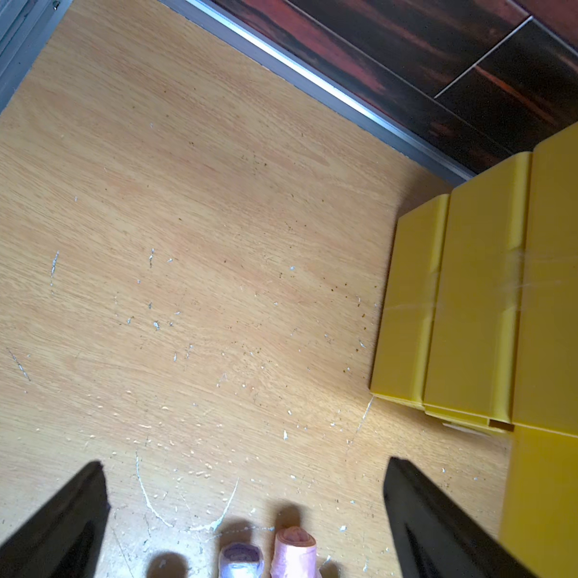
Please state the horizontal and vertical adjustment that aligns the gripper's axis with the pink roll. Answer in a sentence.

1.9 in right and 8.9 in down should do it.

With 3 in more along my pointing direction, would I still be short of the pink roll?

Yes

